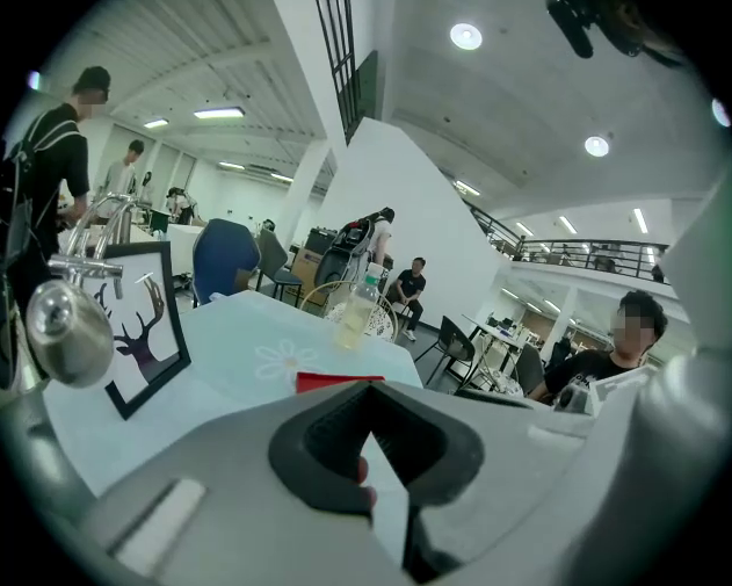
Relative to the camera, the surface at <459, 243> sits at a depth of 3.0 meters.
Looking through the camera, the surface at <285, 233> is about 2.2 meters away.
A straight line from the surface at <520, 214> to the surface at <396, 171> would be 5.3 meters long.
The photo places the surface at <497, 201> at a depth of 5.2 meters.
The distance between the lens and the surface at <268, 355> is 0.3 meters.
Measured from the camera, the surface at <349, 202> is 2.9 meters away.
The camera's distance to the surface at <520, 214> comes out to 4.7 meters.
